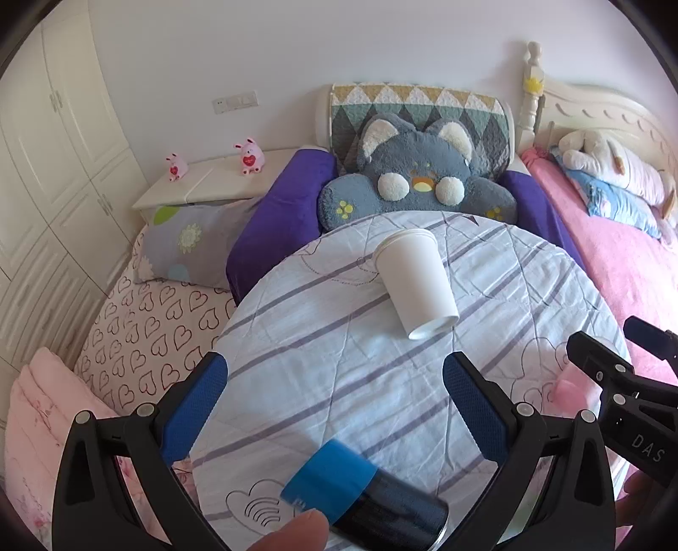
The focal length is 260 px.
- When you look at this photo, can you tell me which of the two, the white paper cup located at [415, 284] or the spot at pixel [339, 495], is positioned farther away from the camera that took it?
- The white paper cup located at [415, 284].
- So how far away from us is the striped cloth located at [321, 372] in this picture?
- 9.4 inches.
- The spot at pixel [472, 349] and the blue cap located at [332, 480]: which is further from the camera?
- The spot at pixel [472, 349].
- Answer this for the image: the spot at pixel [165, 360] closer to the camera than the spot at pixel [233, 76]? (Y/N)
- Y.
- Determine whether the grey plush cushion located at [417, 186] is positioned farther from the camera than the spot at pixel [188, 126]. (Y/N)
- N.
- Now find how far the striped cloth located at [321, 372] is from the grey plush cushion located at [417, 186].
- 26.7 inches.
